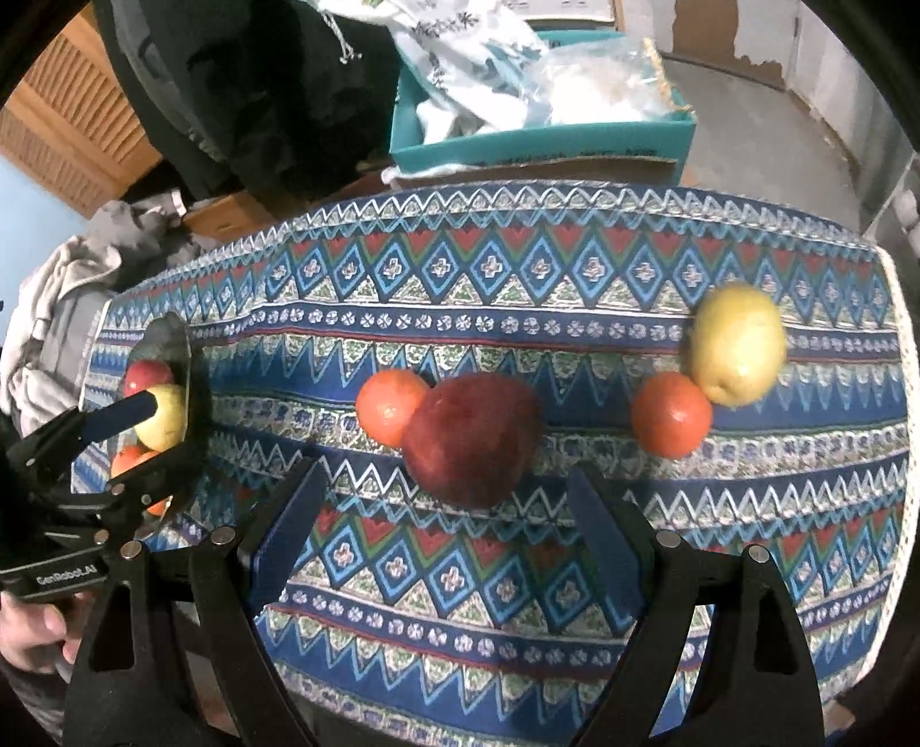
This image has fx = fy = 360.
Camera-to-yellow pear at 739,338 range? Tell me briefly.

I'd say 13.2 centimetres.

what is distance between the large round orange at 672,413 and the yellow pear at 739,338
Tell me briefly.

Around 5.4 centimetres, point to point.

Before I do anything, I need to know how wide the large dark red apple at 471,439 is. Tell me briefly.

That'd be about 6.0 centimetres.

What's the camera's distance to the large dark red apple at 471,439? Tell me briefly.

Approximately 14.9 centimetres.

Tell me the distance between the camera and the large round orange at 672,413. Tell me briefly.

I'd say 15.3 centimetres.

